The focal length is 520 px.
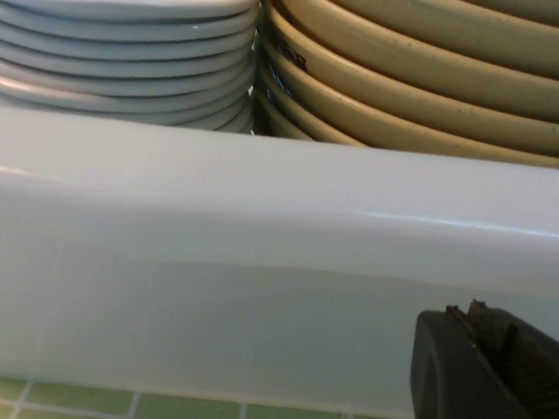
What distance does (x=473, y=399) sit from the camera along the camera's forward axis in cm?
8.3

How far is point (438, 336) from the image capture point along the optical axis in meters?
0.102

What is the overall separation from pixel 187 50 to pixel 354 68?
0.065 m

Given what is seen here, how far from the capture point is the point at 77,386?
0.221 metres

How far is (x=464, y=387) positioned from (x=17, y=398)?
0.195m

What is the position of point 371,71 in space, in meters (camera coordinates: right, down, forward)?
(0.036, -0.053, 0.206)

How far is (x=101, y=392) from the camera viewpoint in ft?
0.725

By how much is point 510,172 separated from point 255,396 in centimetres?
13.4

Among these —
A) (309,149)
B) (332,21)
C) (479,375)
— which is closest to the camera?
(479,375)

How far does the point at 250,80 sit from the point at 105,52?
2.76 inches

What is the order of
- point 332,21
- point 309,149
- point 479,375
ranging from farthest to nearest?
point 332,21, point 309,149, point 479,375

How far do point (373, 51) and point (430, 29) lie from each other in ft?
0.071

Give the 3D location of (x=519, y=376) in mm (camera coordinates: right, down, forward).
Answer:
(41, 28, 91)

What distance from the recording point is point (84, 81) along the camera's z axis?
201 millimetres

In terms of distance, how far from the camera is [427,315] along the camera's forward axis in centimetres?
11.3

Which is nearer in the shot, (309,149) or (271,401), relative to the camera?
(309,149)

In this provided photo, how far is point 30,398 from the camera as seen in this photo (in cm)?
21.5

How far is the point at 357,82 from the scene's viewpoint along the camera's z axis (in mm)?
208

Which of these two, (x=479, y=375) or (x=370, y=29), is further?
(x=370, y=29)

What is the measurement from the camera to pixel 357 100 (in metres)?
0.213

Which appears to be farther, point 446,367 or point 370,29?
point 370,29

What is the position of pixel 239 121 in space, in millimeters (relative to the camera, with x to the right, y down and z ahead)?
(-19, -41, 244)

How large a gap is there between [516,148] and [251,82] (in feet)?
0.381
